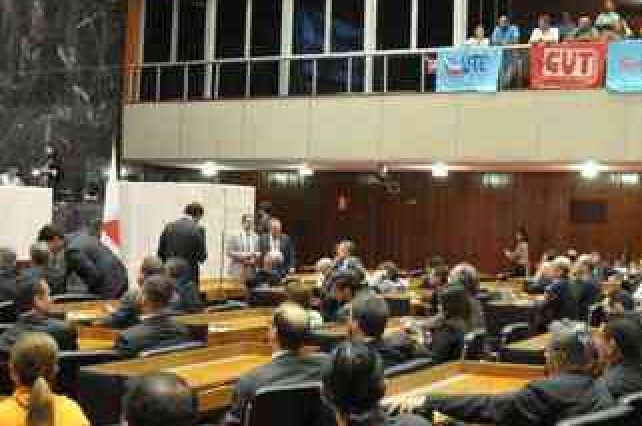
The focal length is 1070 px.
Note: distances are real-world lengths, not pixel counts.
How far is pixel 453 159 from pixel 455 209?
10.9 feet

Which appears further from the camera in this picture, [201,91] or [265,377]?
[201,91]

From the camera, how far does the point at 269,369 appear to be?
489 cm

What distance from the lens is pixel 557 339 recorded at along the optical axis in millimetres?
4515

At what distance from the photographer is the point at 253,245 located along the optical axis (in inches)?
607

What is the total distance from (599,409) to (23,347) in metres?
2.27

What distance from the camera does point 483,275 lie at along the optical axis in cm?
1842

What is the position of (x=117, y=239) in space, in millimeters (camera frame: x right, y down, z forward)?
(-2344, 289, 12641)

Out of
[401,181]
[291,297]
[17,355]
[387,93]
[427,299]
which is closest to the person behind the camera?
[17,355]

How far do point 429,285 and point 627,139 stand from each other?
14.4ft

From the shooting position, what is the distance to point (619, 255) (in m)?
18.0

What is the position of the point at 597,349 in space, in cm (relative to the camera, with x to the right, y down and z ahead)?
(132, 65, 509)

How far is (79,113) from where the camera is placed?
59.5 ft

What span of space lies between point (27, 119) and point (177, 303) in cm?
897

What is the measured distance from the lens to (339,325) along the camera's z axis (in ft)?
25.7

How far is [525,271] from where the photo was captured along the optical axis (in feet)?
58.7

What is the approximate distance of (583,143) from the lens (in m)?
15.0

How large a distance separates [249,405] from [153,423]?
2051 millimetres

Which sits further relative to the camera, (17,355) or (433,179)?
(433,179)

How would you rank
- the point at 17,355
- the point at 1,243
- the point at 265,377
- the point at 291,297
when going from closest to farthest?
the point at 17,355
the point at 265,377
the point at 291,297
the point at 1,243

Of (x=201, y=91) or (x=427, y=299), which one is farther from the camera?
(x=201, y=91)

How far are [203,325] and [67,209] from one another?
938cm

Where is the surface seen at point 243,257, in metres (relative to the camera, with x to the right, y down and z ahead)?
(-1.07, 0.60, 15.04)
